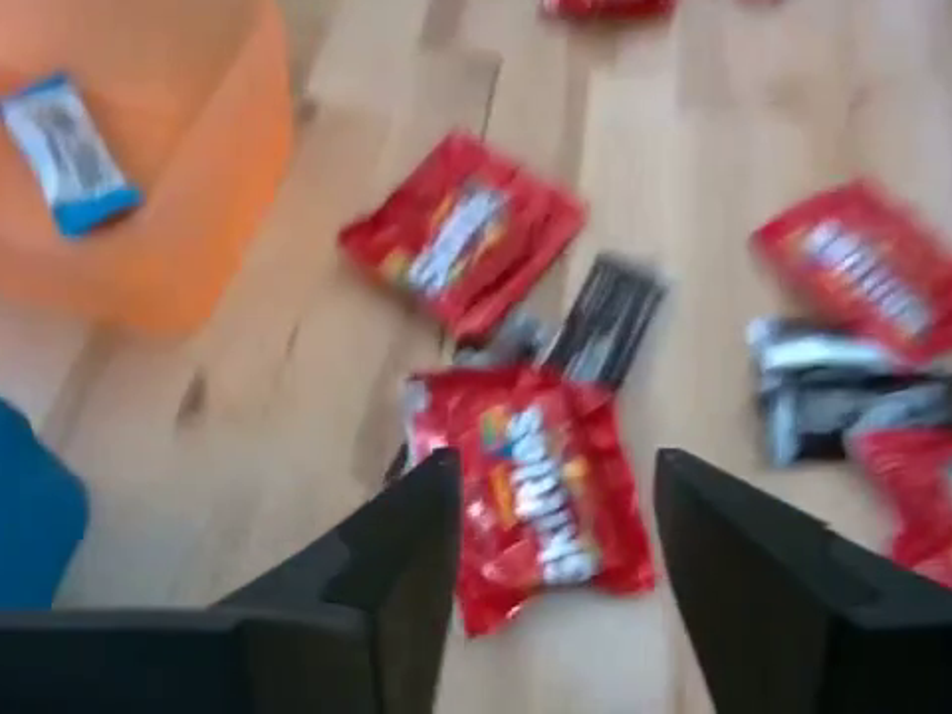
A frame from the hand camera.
| end-effector offset to the red wrapper at (x=532, y=494) | left: 0.0 inches / down: 2.0 inches / forward: 3.1 inches |
